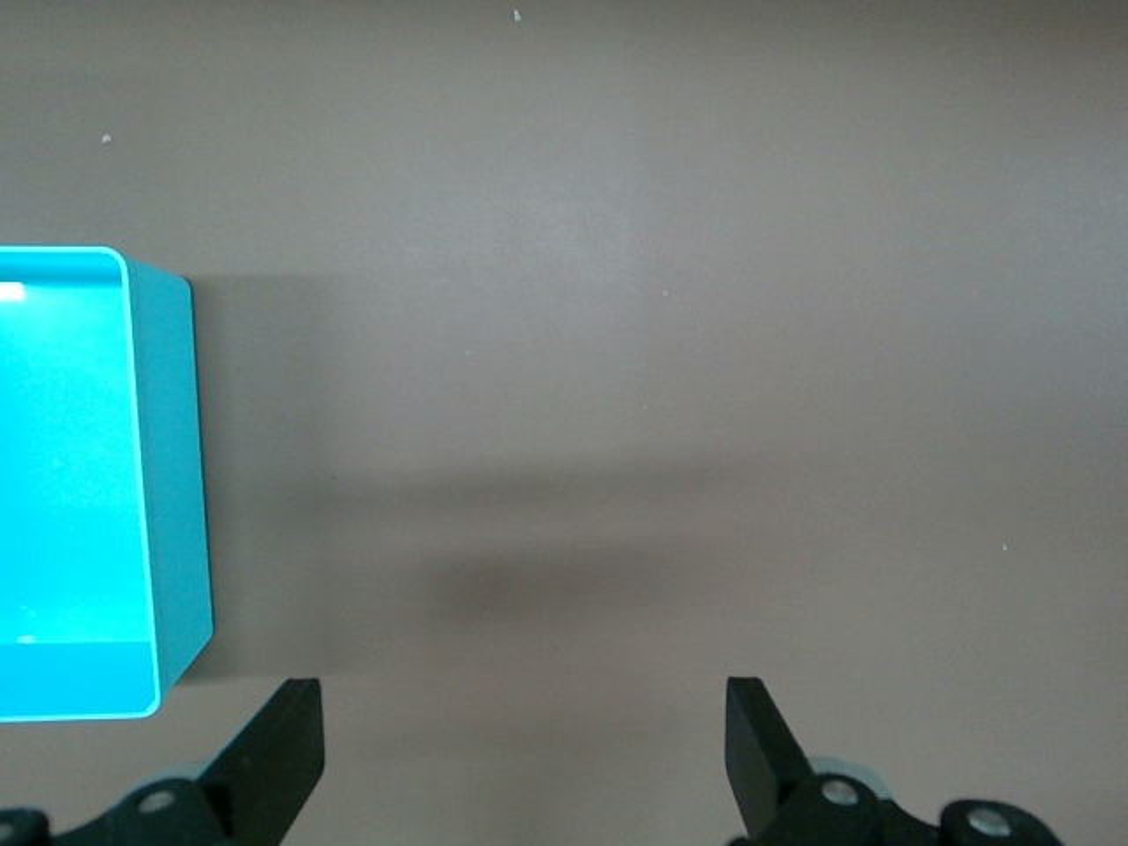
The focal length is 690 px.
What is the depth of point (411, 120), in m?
0.51
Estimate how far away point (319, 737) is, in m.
0.15
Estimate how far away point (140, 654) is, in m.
0.54
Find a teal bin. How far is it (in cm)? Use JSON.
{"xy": [103, 536], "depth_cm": 54.1}
